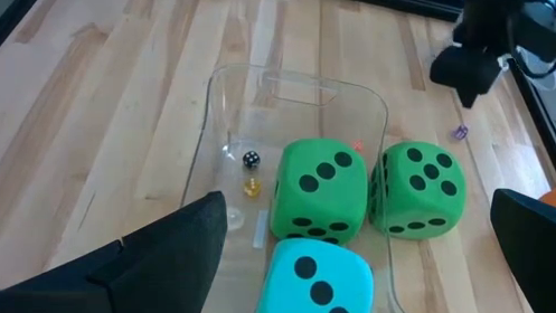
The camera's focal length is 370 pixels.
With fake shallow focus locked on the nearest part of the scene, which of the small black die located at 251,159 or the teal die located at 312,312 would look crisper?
the teal die
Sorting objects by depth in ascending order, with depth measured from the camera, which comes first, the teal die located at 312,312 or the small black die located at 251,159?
the teal die
